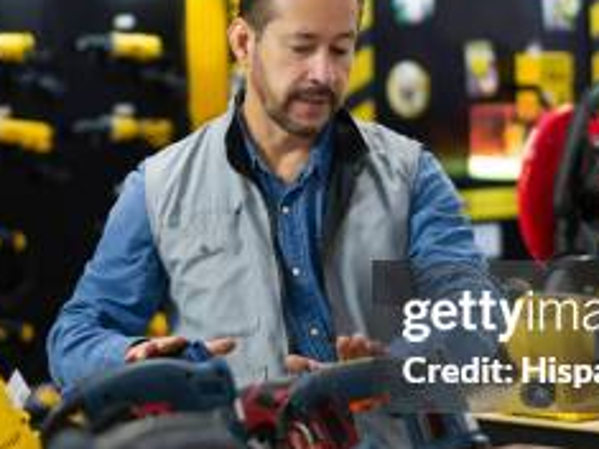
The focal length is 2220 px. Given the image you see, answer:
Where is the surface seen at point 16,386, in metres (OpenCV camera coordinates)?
(-0.50, 0.29, 3.93)

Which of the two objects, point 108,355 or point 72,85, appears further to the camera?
point 72,85

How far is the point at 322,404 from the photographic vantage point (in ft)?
10.2

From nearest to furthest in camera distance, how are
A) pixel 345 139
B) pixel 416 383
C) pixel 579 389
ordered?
1. pixel 416 383
2. pixel 345 139
3. pixel 579 389

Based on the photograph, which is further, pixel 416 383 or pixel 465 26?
pixel 465 26

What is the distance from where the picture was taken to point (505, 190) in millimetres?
8951

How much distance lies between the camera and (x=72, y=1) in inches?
315

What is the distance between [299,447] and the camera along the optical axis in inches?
124

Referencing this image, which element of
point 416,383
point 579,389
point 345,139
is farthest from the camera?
point 579,389

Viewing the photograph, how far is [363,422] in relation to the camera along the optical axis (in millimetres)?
3120

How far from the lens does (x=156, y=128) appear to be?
814cm

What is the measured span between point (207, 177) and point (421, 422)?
82 centimetres

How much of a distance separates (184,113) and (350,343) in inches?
201

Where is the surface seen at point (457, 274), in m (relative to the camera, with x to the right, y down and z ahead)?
(0.26, 0.08, 3.74)

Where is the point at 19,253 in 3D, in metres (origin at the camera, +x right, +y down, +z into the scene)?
(-0.99, 0.10, 7.86)

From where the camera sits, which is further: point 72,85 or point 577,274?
point 72,85

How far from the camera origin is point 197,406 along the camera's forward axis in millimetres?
2970

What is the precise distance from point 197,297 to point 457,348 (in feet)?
1.87

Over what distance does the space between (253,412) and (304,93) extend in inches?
29.4

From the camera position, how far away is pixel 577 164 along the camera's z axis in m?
6.07

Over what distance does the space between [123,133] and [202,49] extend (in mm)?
508

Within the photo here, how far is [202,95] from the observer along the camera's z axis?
8.32m

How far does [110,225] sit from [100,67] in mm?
4194
